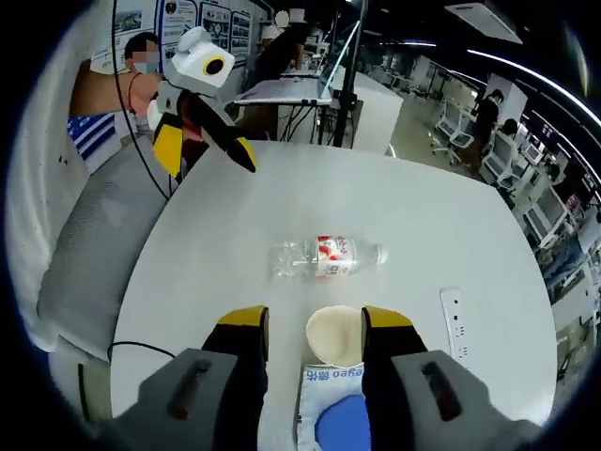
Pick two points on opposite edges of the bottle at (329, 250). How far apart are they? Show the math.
Physical size ≈ 5.6 cm
Opposite edges: (329, 236), (329, 275)
Size in the image = 275 − 236 = 39 px
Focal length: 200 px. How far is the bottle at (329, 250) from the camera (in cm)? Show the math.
Depth = focal length × physical size / size in the image = 200 × 5.6 / 39 = 28.7 cm
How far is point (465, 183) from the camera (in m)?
0.568
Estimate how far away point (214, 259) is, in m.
0.293
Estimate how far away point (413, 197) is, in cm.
45.6
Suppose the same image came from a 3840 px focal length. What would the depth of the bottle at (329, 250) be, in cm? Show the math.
Depth = focal length × physical size / size in the image = 3840 × 5.6 / 39 = 551.4 cm
